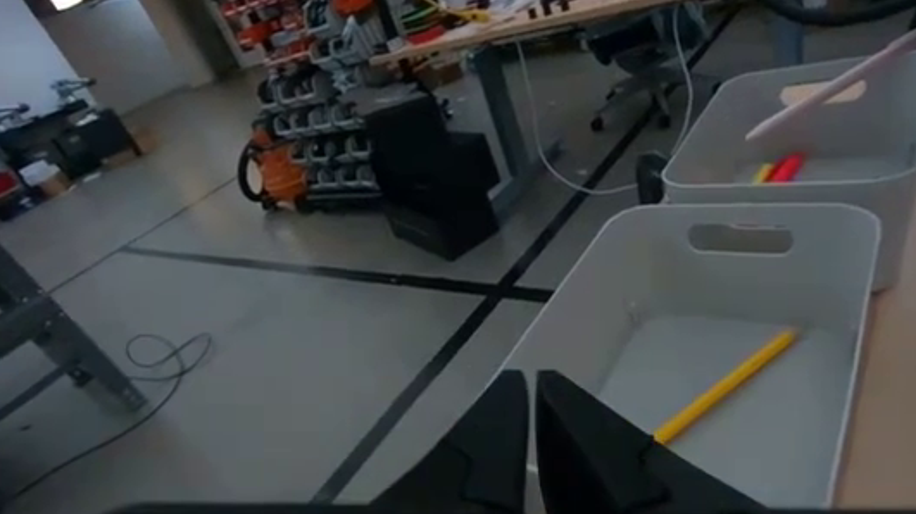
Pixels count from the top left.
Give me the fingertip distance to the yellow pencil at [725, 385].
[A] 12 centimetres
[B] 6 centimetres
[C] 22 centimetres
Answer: [C]
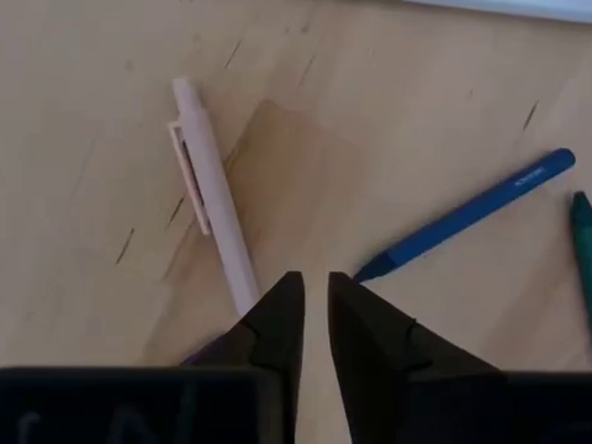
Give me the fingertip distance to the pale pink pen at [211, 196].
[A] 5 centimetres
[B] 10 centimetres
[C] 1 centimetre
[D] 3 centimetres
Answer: [A]
